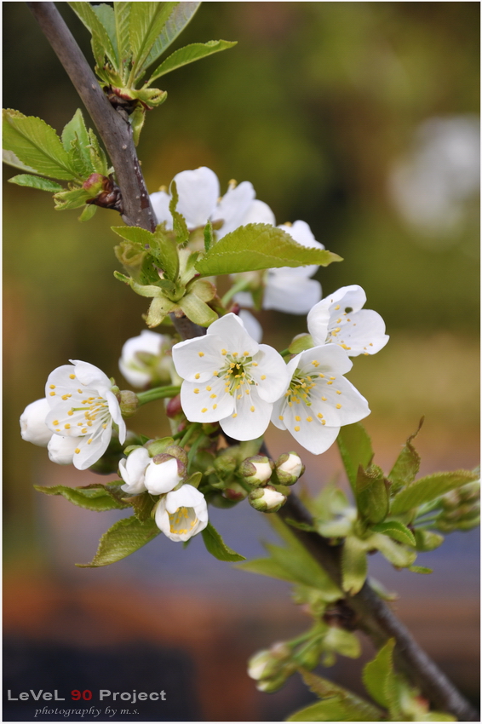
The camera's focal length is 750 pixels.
Please give distance of the white flower at (230, 379) from the green leaf at (259, 251). Answer in mm. Use a full sentence. The Euclidean distance from the white flower at (230, 379) to the green leaf at (259, 251) measures 35 millimeters.
Distance of the white petal at (197, 195) from the lens? Answer in mm. Use a full sentence. In camera coordinates, the white petal at (197, 195) has a depth of 191 millimeters.
Give me the direct distance from the spot at (53, 167) to the flower stem at (157, 393). Answer in mm. Use a full sentence. As the crow flies, the spot at (53, 167) to the flower stem at (157, 393) is 55 millimeters.
Camera distance of the white flower at (230, 379)? Answer in mm. Use a full sentence. From the viewpoint of this photo, the white flower at (230, 379) is 168 millimeters away.
What is the depth value of the green leaf at (259, 251)? Answer in mm. Use a full sentence. The distance from the camera to the green leaf at (259, 251) is 145 millimeters.
What's the depth to the flower stem at (157, 393)? Answer in mm. Use a full sentence. The flower stem at (157, 393) appears at a camera distance of 175 millimeters.
Estimate the distance from the camera to the spot at (53, 167). Answer in mm. Use a full sentence. In this image, the depth of the spot at (53, 167) is roughly 156 millimeters.
How far into the scene is the spot at (379, 513), counting from the camera? Answer in mm. Use a full sentence. The camera depth at the spot at (379, 513) is 175 millimeters.
